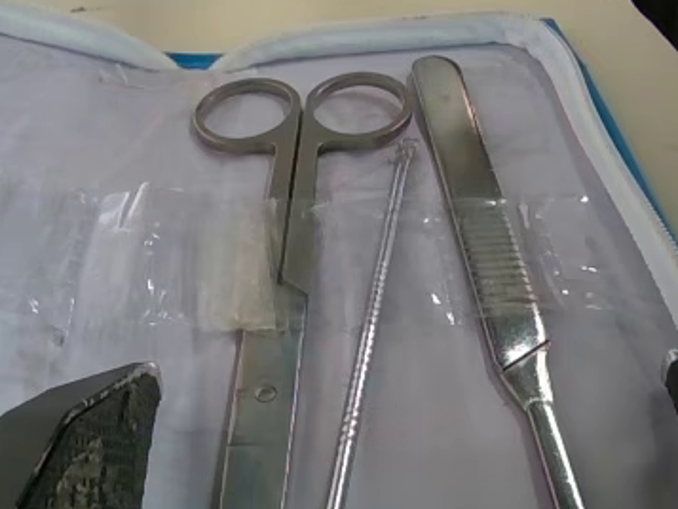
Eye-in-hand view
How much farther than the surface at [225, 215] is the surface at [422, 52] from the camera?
4.5 cm
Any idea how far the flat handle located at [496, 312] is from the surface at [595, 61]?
9.2 cm
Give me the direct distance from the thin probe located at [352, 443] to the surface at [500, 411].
2.1 cm
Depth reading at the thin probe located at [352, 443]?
9.9 cm
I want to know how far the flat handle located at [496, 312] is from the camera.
11.6 cm
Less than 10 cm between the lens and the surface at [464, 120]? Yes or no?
no
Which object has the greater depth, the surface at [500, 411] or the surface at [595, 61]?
the surface at [595, 61]
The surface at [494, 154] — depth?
14.7 cm
